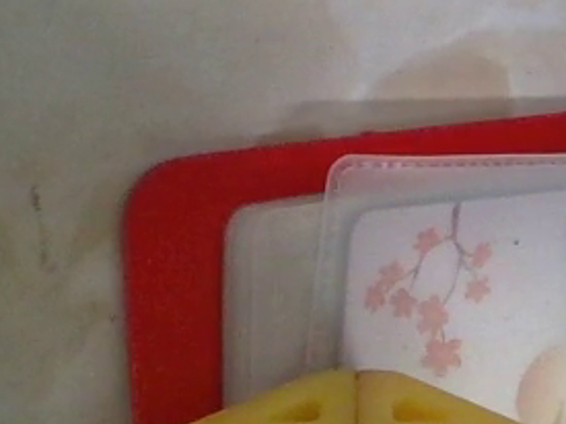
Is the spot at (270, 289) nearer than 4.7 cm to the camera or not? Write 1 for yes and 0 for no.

0

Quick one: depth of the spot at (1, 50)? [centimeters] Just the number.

7.4

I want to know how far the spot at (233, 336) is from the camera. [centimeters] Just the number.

9.2

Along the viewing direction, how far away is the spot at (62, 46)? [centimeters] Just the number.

7.6

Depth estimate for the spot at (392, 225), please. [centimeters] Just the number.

9.6

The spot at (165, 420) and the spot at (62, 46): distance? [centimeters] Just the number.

4.2

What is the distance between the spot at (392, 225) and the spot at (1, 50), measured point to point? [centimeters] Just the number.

4.7

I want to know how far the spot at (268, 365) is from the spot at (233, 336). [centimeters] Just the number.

0.6

